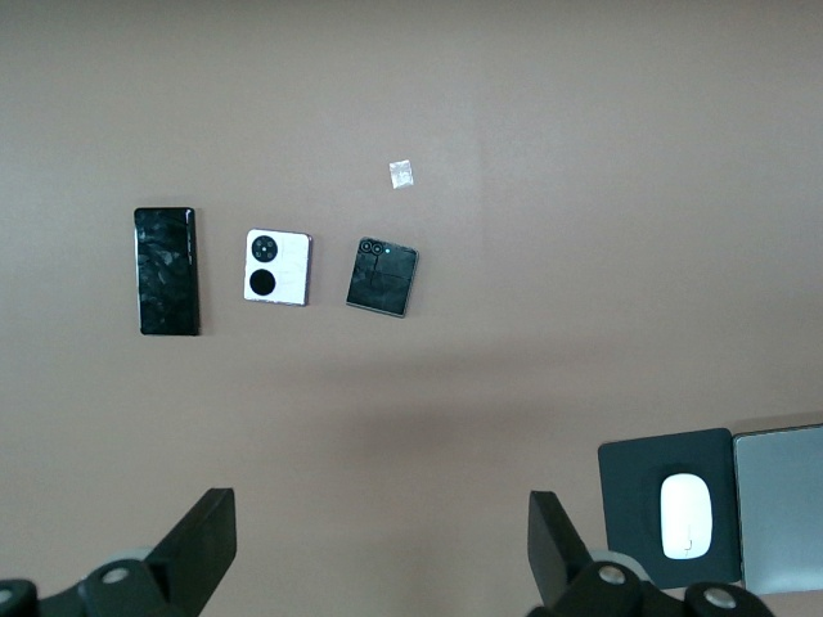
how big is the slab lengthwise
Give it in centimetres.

The maximum extent of the slab is roughly 15 cm.

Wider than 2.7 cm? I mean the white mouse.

yes

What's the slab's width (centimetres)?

Side to side, the width of the slab is about 8 cm.

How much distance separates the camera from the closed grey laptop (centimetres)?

Seen from the camera, the closed grey laptop lies at a depth of 61 cm.

